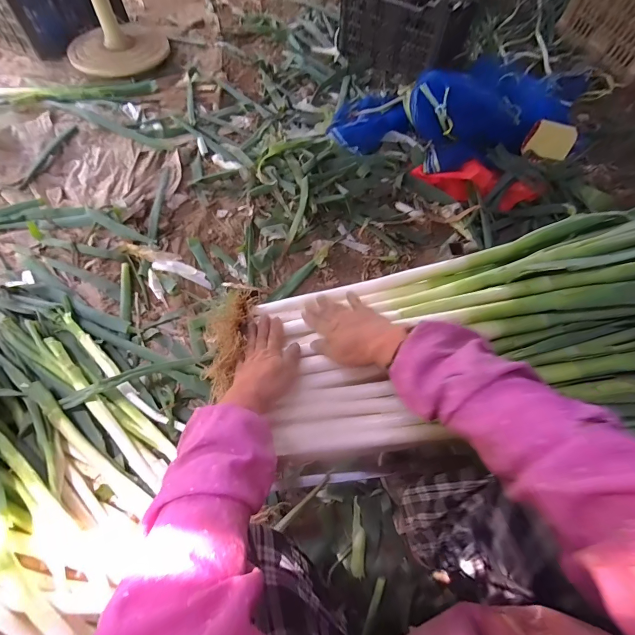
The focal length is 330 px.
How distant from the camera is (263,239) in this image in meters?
1.02

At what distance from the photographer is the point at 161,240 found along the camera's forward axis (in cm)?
100.5

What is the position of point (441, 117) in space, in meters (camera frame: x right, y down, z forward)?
(0.411, -0.661, 1.105)

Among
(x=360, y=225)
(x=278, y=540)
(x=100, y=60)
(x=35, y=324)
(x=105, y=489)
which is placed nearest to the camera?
(x=278, y=540)

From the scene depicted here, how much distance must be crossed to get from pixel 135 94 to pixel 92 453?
4.142 ft

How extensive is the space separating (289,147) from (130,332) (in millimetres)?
754

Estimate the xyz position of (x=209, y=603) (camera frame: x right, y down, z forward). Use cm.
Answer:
(-7.4, 19.5, 22.8)

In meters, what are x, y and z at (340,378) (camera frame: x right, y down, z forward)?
(0.032, 0.088, 0.478)

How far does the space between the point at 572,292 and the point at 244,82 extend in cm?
144.6

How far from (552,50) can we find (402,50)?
0.70 m

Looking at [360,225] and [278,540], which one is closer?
[278,540]

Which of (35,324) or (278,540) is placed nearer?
(278,540)

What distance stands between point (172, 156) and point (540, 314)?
3.919 feet

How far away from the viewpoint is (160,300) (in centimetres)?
92.1

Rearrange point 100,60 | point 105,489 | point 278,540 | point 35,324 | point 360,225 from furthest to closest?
point 100,60 > point 360,225 > point 35,324 > point 105,489 > point 278,540

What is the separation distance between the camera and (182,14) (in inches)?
63.87

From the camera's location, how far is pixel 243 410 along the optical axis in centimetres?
36.2

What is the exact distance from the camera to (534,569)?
34.7cm

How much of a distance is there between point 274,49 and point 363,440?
1.67 meters

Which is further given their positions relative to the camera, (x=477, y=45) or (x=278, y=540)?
(x=477, y=45)

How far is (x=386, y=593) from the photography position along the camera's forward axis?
0.67 metres

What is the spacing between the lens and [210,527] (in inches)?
10.68

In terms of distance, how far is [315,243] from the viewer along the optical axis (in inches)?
39.87
